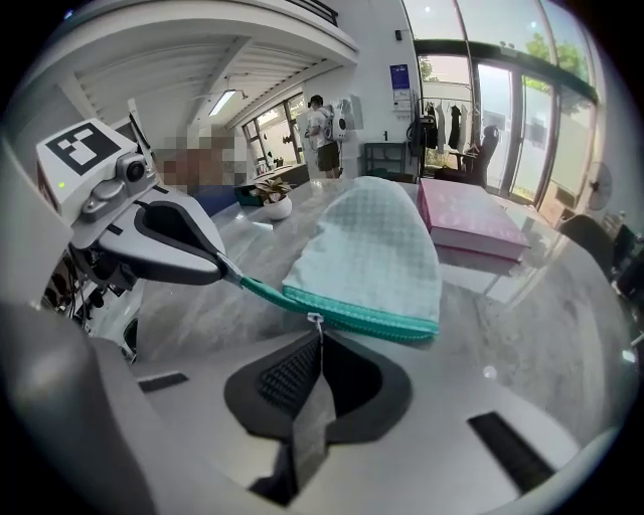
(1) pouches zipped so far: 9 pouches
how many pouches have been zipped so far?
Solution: 9 pouches
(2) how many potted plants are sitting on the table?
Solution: just one
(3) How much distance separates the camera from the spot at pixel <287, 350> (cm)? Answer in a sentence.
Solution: As far as I can tell, the spot at pixel <287, 350> is 7 cm from the camera.
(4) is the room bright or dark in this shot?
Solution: it's bright, with plenty of daylight coming through the big windows.
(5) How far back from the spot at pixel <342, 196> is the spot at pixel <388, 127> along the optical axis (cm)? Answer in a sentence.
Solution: Seen from the camera, the spot at pixel <388, 127> lies further off than the spot at pixel <342, 196> by about 190 cm.
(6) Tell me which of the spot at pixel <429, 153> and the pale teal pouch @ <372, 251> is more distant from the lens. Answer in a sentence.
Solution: Between the pale teal pouch @ <372, 251> and the spot at pixel <429, 153>, the one that lies farther from the camera is the spot at pixel <429, 153>.
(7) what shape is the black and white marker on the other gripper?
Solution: roughly square
